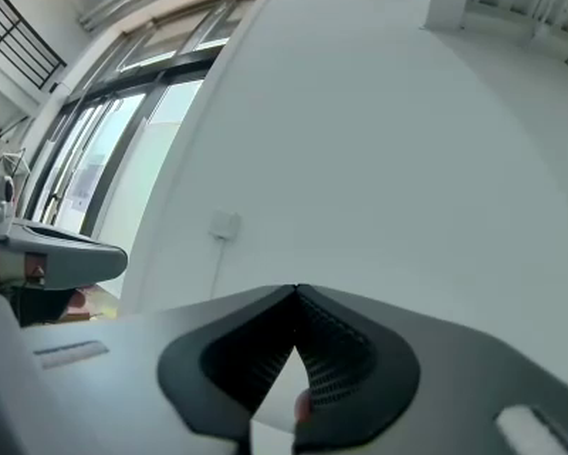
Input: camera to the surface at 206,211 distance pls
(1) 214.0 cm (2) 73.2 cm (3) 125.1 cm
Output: 2
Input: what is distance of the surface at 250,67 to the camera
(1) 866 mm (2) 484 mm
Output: 1
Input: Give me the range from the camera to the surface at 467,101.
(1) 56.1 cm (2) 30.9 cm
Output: 1
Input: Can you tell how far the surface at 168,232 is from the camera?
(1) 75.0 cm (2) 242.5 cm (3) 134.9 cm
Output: 1
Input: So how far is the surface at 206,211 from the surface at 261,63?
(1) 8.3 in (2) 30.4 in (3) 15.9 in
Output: 2
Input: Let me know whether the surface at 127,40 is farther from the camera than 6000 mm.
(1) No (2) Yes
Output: 1
